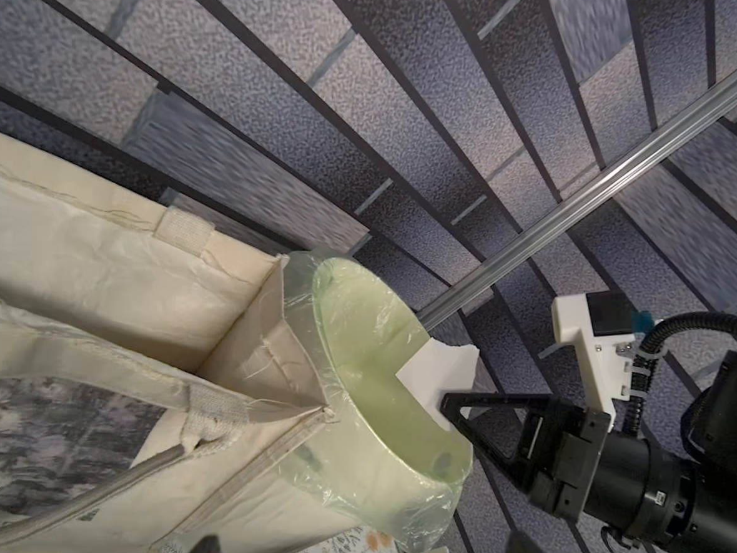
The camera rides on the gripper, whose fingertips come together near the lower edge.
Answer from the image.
the bin located at x=375, y=459 L/R of the jaws:
right
axial distance tip to the bin located at x=375, y=459:
20 cm
